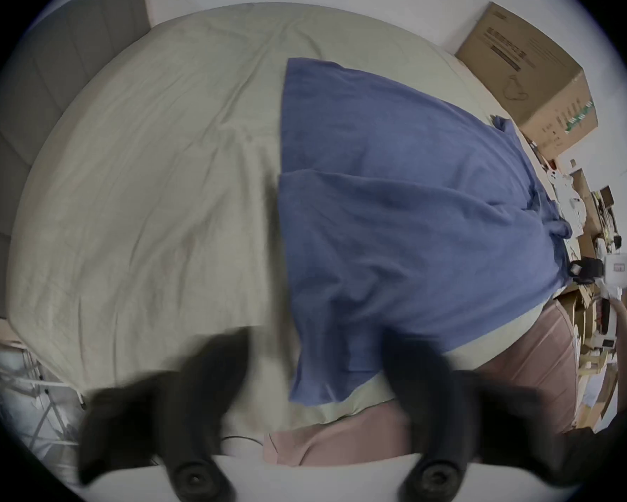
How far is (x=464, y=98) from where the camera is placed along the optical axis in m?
0.28

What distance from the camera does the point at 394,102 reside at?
19.7 centimetres

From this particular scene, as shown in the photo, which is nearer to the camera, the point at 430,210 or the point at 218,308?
the point at 218,308

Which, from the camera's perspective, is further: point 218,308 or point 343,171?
point 343,171

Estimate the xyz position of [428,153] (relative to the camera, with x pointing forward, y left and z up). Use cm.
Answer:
(18.0, -12.6, 10.6)

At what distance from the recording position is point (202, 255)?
0.13 m

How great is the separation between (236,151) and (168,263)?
10.4cm

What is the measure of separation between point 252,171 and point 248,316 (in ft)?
0.35

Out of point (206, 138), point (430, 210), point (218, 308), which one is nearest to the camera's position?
point (218, 308)

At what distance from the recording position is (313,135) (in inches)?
6.46

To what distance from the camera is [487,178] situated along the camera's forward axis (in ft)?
0.61

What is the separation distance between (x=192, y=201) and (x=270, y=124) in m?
0.10

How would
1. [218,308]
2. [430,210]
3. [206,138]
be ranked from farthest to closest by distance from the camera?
1. [430,210]
2. [206,138]
3. [218,308]

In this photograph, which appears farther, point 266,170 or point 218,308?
point 266,170

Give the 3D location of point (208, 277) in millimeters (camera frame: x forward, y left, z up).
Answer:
(124, 72, -18)

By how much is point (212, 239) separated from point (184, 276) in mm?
34

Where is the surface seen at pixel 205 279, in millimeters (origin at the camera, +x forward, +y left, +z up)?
(124, 74, -20)

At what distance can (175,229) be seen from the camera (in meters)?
0.13

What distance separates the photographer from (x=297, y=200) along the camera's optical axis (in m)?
0.14

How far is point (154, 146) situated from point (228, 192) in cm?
10.7

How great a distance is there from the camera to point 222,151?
0.14m

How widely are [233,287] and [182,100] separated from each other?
0.719 ft

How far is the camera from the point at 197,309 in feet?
0.39
